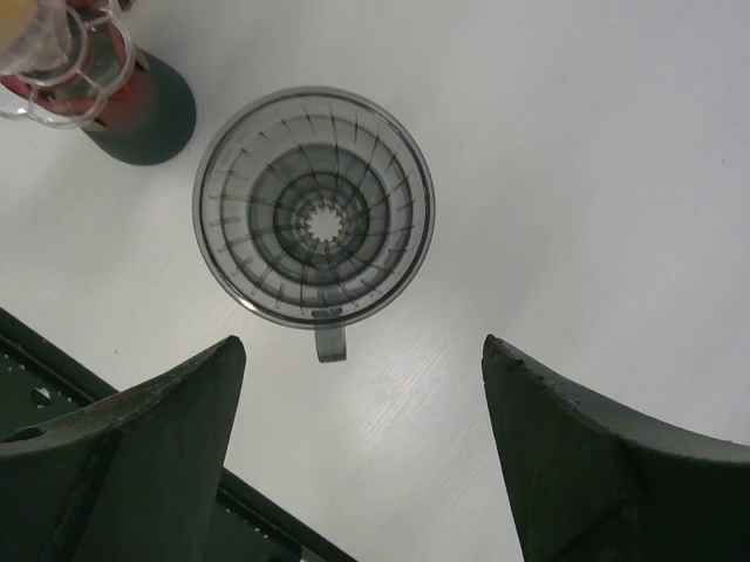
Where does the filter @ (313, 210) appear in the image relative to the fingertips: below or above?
Above.
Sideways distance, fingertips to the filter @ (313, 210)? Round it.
Left 0.03 metres.
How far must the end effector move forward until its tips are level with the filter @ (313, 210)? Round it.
0.12 metres.
